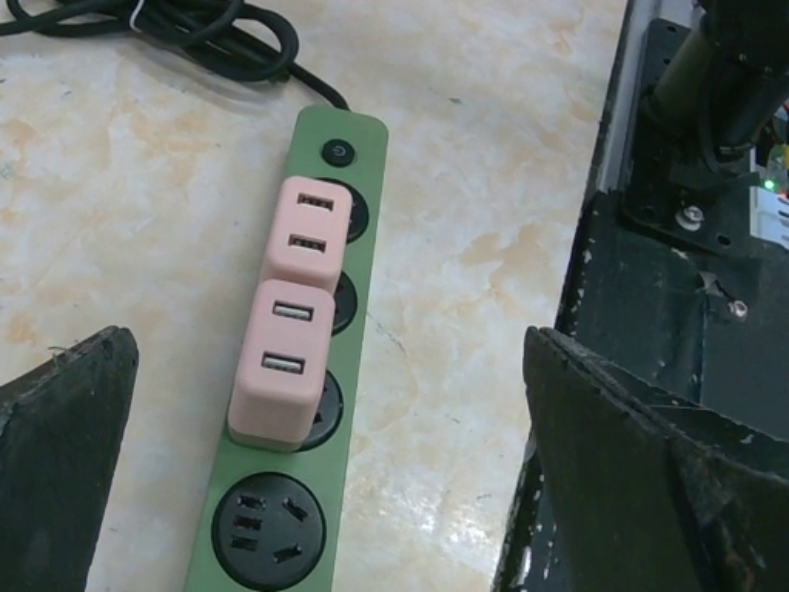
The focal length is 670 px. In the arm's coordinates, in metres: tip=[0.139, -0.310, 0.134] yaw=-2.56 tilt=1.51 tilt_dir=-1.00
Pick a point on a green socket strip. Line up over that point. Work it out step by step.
Green socket strip: pixel (341, 141)
Spot straight below the gripper: (292, 479)
Offset right in the picture: about 0.018 m
Offset up in the picture: about 0.158 m
Picture right, in the arm's axes = (cos(yaw), sin(yaw)) = (cos(-2.56), sin(-2.56)) = (-0.836, -0.549)
Picture up, in the arm's axes = (-sin(yaw), cos(yaw)) = (0.549, -0.836)
Move = offset right * picture right + offset up * picture up = 0.018 * (-0.836, -0.549) + 0.158 * (0.549, -0.836) = (0.072, -0.142) m
New position = tip + move = (0.139, -0.310) + (0.072, -0.142) = (0.211, -0.452) m
Distance to move = sqrt(0.072^2 + (-0.142)^2) = 0.159 m
Lined up before moving (within 0.02 m)? 0.159 >= 0.02, so no
